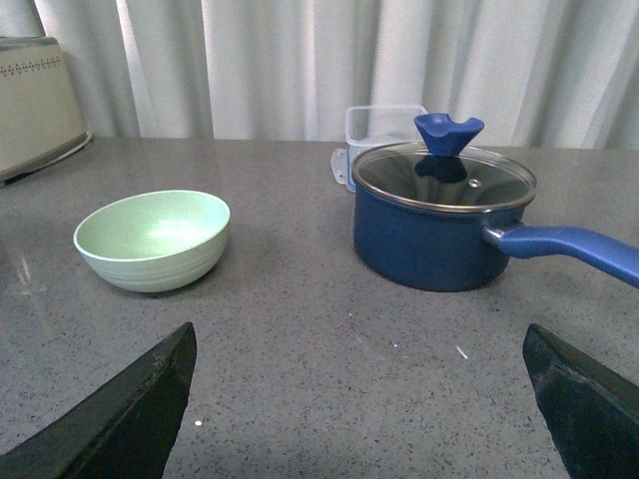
From the jaws, how far left or right is the green bowl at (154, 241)? Report lengths in inches.
7.3 left
How far must I push the gripper forward so the fingertips line up with the green bowl? Report lengths in inches. Just the number.
11.4
